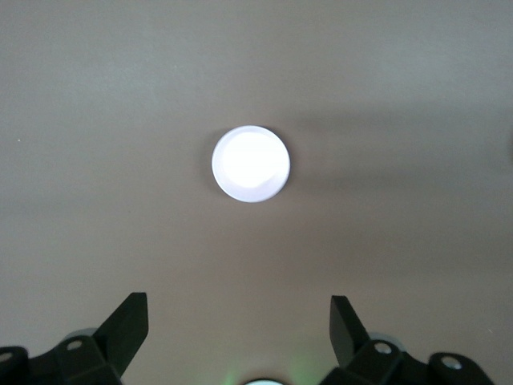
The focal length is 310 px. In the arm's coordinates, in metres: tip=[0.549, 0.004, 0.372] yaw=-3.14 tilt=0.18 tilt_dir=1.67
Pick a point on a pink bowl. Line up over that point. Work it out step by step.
Pink bowl: pixel (251, 163)
Where the gripper would land: (248, 174)
Offset right in the image: about 0.005 m
Offset up in the image: about 0.019 m
Image right, in the arm's axes = (cos(yaw), sin(yaw)) = (cos(-3.14), sin(-3.14)) = (-1.000, -0.002)
Image up, in the arm's axes = (-sin(yaw), cos(yaw)) = (0.002, -1.000)
Move = offset right * image right + offset up * image up = 0.005 * (-1.000, -0.002) + 0.019 * (0.002, -1.000) = (-0.005, -0.019) m
Target = tip + move = (0.549, 0.004) + (-0.005, -0.019) = (0.544, -0.015) m
Distance to move = sqrt((-0.005)^2 + (-0.019)^2) = 0.01965 m
Lined up already (within 0.02 m)? 0.01965 < 0.02, so yes
